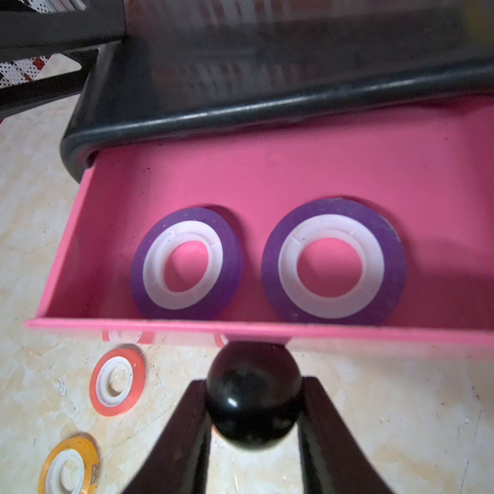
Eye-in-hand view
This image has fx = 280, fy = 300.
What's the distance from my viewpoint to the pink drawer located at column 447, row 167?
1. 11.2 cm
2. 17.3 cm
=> 1.
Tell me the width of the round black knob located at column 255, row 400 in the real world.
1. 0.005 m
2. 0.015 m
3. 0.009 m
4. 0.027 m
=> 4.
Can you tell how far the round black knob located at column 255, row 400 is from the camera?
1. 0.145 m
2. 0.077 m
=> 2.
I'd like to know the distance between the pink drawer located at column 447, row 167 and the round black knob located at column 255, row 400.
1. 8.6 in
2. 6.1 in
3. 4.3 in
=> 3.
